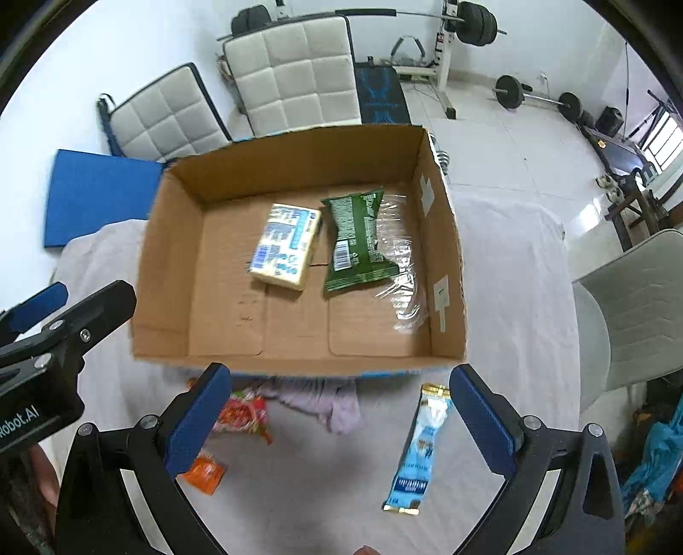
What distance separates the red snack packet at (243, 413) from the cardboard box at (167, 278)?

~19.2 centimeters.

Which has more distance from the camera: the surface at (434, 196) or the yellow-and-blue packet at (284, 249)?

The yellow-and-blue packet at (284, 249).

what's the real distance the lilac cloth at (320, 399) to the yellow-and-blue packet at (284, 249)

~17.3 centimeters.

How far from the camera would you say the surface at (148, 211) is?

~65.5 centimeters.

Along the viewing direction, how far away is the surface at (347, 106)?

~74.2 centimeters.

